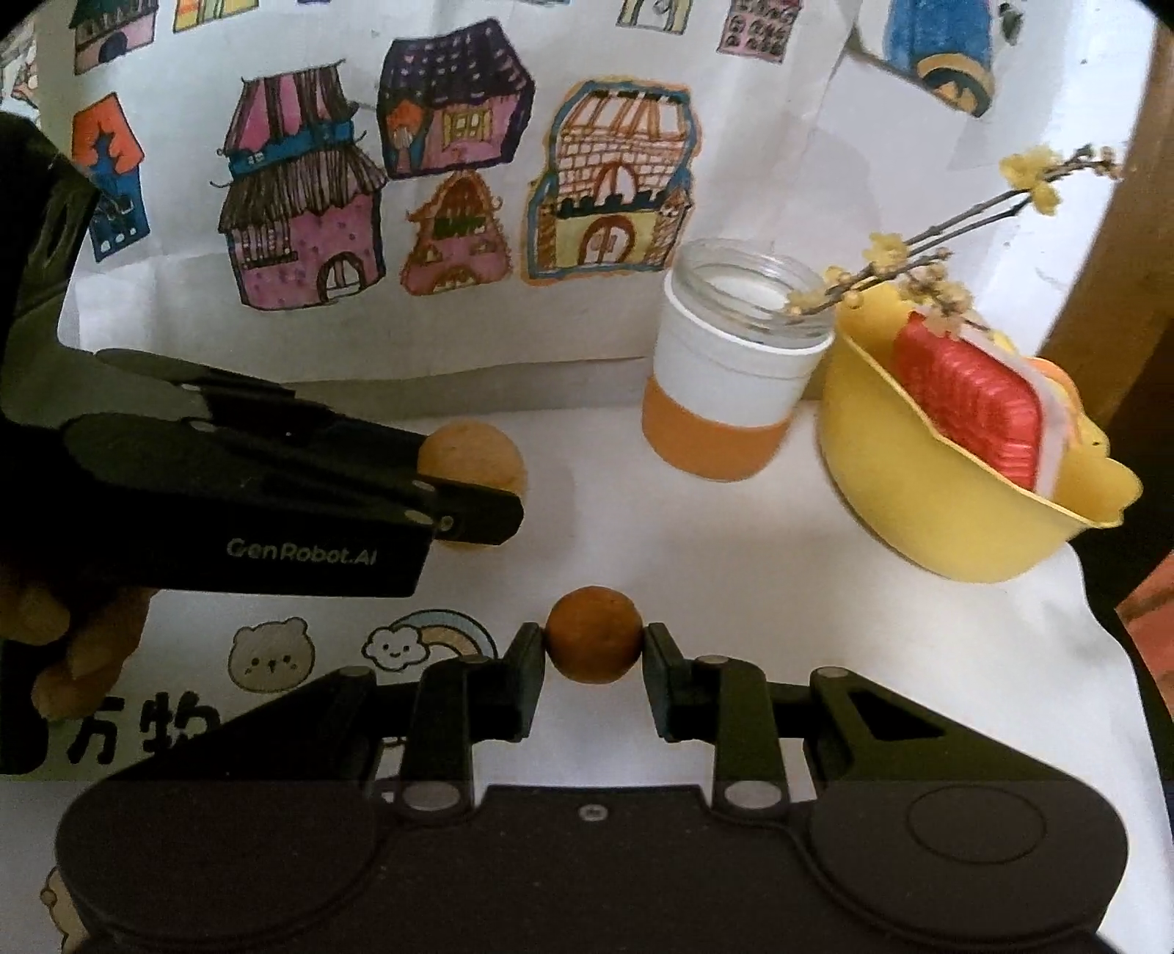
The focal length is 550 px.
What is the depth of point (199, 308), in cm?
19.6
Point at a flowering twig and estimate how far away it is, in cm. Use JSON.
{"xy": [887, 253], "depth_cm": 18.9}
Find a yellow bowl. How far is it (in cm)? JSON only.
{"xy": [902, 469], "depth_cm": 22.3}
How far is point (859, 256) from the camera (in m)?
0.283
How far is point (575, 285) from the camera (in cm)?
25.1
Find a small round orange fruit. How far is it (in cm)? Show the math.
Pixel: (593, 645)
Opposite edges: (593, 585), (593, 684)
Span in pixels = 684 - 585 = 99 px
Real span ≈ 2.6 cm
Depth = focal length * real span / span in pixels = 550 * 2.6 / 99 = 14.4 cm
